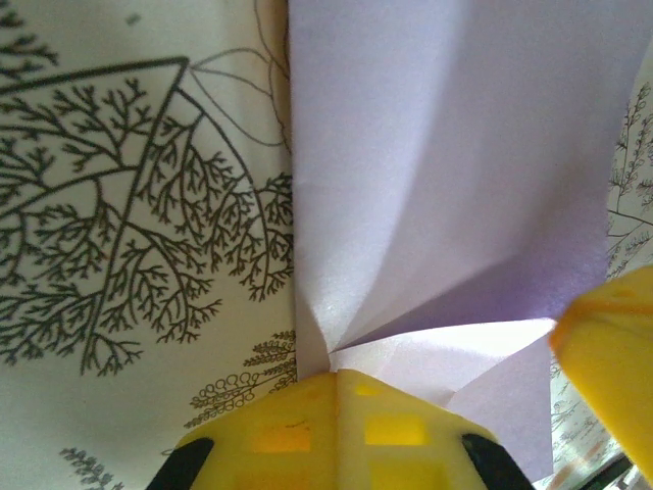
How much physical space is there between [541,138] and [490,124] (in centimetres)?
2.0

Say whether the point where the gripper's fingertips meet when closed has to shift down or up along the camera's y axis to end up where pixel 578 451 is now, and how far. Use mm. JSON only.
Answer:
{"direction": "down", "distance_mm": 116}

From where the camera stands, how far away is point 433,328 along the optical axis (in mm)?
102

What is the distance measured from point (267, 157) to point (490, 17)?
0.152 feet

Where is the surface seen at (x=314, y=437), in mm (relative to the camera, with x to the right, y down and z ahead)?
(-2, 31, 64)

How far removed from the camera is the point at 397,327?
0.311 feet

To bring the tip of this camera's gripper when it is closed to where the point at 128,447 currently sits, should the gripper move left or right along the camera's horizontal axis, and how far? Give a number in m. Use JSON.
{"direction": "left", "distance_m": 0.038}

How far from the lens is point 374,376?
0.100 m

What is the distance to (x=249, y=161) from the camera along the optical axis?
0.058 metres

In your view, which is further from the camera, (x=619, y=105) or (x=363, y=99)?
(x=619, y=105)

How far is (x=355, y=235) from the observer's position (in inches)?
2.95

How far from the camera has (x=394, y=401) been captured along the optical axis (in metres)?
0.075

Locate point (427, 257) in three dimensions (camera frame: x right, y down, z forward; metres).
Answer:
(0.022, 0.003, 0.089)

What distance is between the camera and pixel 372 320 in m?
0.089

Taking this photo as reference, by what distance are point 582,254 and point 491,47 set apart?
3.50 inches

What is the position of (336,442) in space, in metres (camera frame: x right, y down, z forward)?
(0.001, 0.031, 0.062)

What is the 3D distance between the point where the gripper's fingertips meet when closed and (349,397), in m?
0.018

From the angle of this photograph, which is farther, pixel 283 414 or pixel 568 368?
pixel 568 368

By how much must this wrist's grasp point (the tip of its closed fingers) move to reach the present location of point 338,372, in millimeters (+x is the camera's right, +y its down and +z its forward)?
(0, -6, -5)

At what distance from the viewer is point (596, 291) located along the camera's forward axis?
9.9cm

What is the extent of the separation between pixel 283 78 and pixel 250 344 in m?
0.047

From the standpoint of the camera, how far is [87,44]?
43 mm

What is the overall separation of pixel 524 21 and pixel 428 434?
7.6 centimetres

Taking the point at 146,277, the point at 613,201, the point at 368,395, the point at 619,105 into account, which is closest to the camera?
the point at 146,277

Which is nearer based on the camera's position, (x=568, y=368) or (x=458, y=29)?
(x=458, y=29)

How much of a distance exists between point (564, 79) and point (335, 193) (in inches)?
2.38

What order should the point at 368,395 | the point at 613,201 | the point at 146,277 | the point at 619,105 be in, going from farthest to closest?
the point at 613,201
the point at 619,105
the point at 368,395
the point at 146,277
